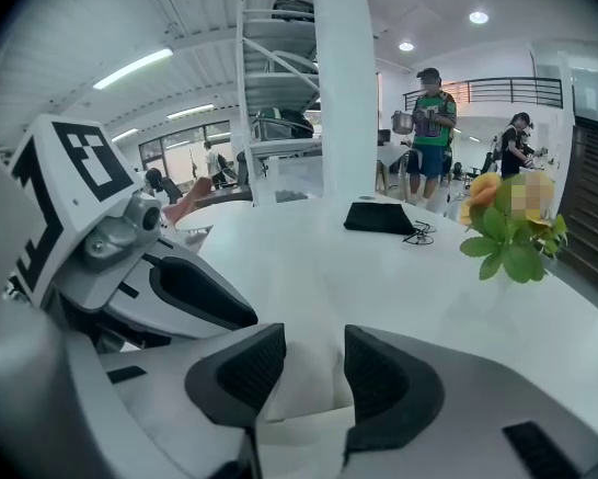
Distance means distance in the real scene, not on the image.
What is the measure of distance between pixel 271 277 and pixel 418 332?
0.595 ft

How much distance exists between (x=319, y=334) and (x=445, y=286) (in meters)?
0.17

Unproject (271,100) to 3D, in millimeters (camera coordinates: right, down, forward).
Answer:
(-254, -1169, 1173)

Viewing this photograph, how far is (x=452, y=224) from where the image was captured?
12.26 inches

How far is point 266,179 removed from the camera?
1.14m

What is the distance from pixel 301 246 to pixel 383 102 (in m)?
7.51

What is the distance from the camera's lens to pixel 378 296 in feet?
0.54

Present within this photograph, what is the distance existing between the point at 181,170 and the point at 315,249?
6462 millimetres

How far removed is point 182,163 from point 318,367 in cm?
659.2

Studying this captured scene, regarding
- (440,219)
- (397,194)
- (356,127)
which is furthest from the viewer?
(397,194)

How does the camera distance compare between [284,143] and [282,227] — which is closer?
[282,227]

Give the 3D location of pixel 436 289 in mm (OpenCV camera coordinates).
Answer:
(163, 60, 155)

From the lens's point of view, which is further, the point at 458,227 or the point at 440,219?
the point at 440,219

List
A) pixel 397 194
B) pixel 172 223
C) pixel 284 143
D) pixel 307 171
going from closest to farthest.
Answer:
pixel 284 143, pixel 307 171, pixel 397 194, pixel 172 223

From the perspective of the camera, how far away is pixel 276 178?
114.8 centimetres

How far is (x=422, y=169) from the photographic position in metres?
1.48

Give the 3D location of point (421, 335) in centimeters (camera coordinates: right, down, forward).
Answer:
(10.9, 8.7, 11.3)

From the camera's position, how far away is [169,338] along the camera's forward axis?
0.07 metres

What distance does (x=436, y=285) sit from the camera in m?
0.16

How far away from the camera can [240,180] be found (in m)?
2.53

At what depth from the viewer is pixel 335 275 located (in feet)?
0.68

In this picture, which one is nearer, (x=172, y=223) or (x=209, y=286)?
(x=209, y=286)

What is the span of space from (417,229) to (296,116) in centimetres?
105.9
